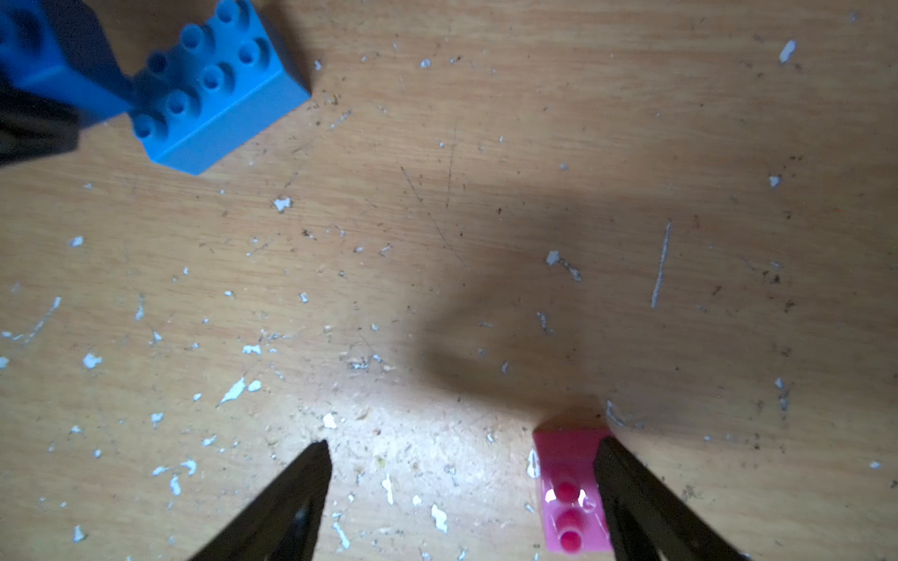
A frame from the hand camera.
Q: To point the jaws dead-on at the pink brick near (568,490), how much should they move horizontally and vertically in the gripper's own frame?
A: right: 38 mm and down: 19 mm
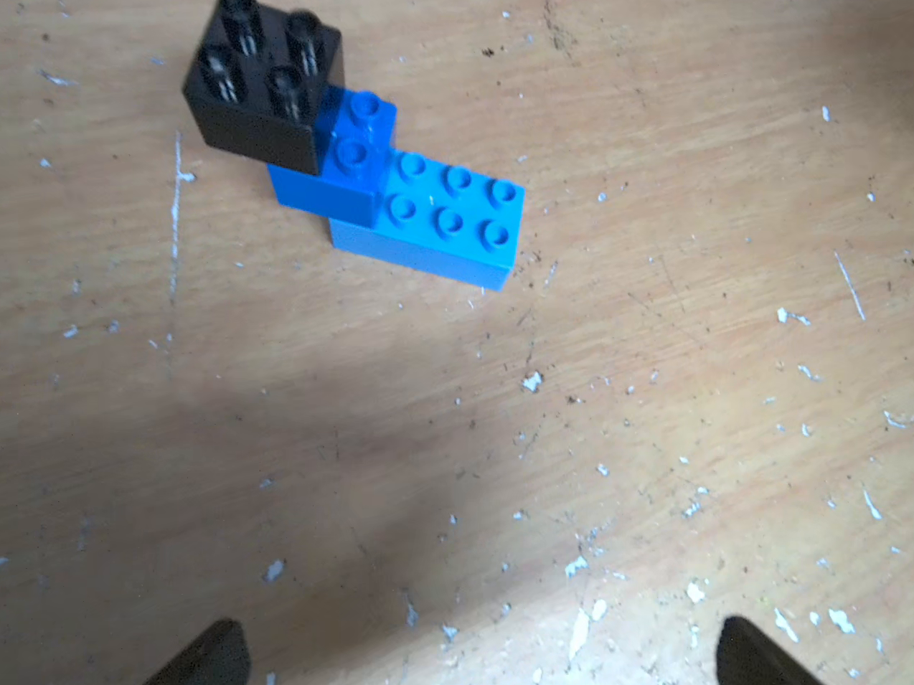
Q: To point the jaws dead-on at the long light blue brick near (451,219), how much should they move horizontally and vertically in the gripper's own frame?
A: left: 6 mm and up: 57 mm
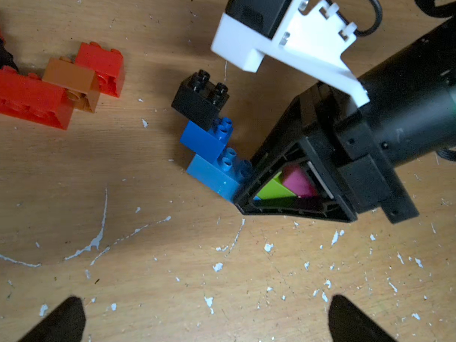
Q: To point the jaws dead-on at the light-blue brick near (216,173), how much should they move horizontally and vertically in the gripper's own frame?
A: right: 12 mm and up: 1 mm
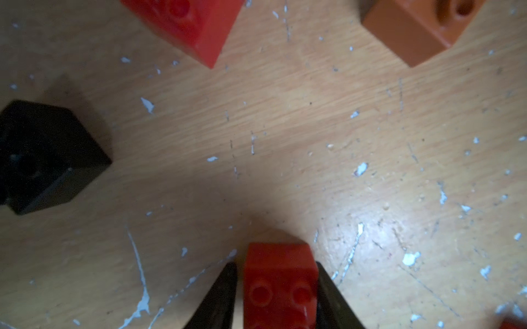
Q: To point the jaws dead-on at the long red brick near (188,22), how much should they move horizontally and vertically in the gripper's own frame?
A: left: 28 mm and up: 101 mm
